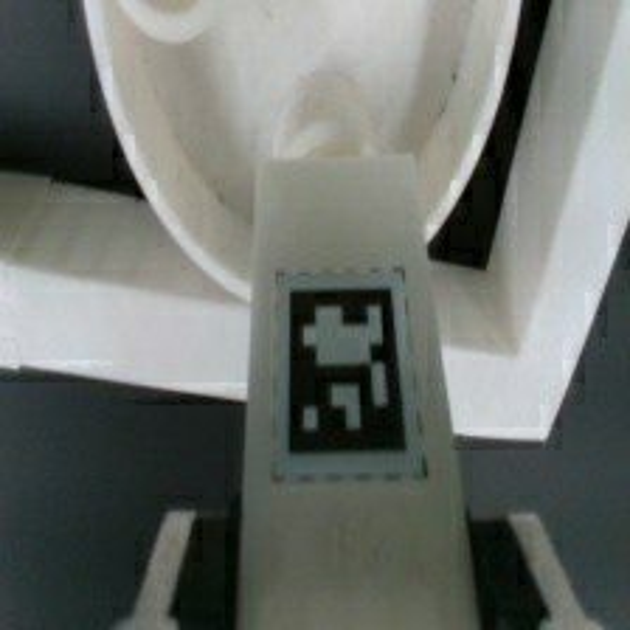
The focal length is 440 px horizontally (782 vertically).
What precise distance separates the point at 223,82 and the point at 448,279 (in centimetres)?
8.4

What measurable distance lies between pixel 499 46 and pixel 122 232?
11.0cm

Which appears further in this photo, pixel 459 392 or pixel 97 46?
pixel 459 392

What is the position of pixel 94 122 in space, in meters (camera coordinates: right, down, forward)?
(-0.070, -0.033, 0.139)

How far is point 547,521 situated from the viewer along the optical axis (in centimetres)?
21.1

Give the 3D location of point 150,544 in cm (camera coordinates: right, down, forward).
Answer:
(-7.7, 6.0, 20.3)

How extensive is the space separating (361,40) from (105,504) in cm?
15.4

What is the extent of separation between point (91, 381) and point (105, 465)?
0.03 metres

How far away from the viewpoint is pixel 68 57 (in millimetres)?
133

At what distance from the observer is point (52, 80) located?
0.442 feet

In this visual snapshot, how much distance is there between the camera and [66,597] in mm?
212

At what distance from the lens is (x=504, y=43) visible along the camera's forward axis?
0.11 meters

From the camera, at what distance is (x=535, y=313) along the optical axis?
13.5cm

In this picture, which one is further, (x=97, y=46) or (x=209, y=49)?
(x=209, y=49)

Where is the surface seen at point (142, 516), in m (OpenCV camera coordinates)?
(-0.078, 0.051, 0.197)

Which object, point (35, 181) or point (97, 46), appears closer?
point (97, 46)

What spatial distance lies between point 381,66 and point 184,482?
12.8 cm

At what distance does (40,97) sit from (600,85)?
0.519 feet

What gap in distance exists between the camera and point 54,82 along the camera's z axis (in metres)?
0.14

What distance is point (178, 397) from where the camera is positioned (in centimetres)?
17.7

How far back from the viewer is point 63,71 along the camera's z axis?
134 mm
